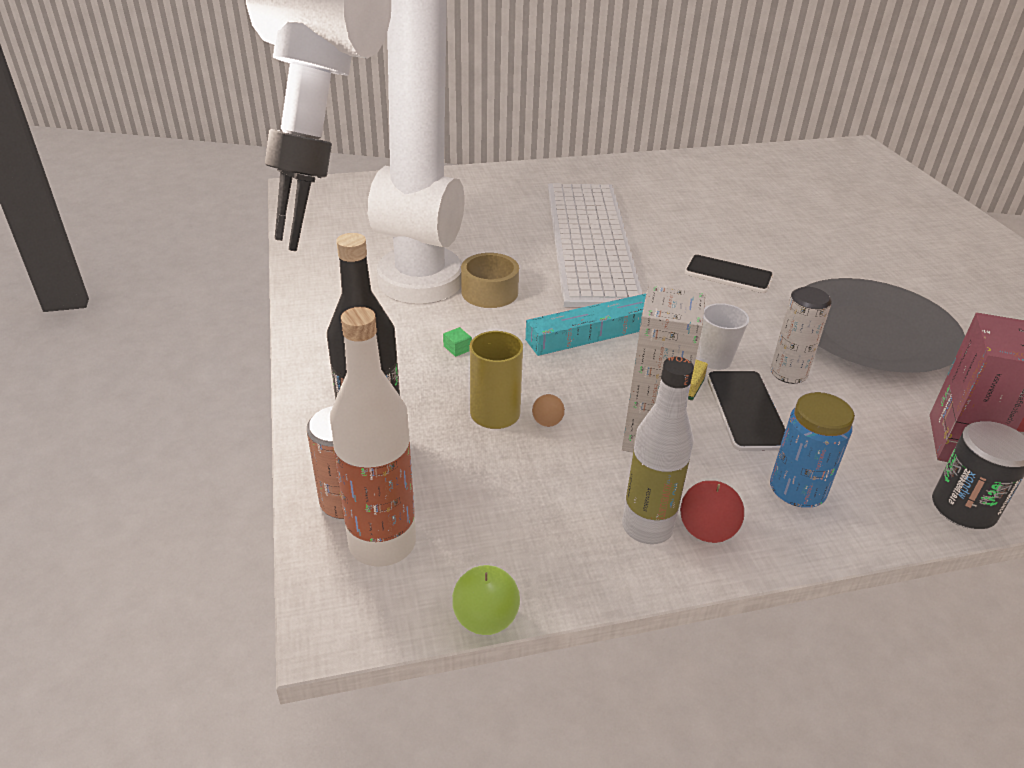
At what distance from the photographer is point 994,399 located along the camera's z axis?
971 mm

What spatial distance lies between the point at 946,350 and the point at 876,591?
3.252 ft

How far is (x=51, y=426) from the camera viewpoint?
2.379 meters

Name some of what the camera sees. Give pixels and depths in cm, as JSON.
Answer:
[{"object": "can", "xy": [800, 334], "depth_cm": 110.6}, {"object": "bottle", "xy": [660, 458], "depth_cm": 84.1}]

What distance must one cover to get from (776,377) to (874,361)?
0.158 meters

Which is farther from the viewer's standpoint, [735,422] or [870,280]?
[870,280]

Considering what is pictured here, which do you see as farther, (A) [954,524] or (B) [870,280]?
(B) [870,280]

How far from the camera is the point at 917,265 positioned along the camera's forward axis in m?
1.439

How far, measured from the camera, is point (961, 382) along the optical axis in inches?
39.82

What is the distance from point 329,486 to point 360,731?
987mm

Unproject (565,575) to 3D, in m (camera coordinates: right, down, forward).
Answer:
(0.058, 0.208, 0.885)

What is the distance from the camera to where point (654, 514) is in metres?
0.892

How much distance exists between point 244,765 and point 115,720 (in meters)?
0.302

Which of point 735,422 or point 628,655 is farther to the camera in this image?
point 628,655

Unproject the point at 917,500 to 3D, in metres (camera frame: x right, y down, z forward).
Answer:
(0.491, 0.141, 0.988)

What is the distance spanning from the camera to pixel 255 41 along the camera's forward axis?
369.9 centimetres

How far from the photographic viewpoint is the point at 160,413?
95.94 inches

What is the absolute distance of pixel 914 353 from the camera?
122.1 cm
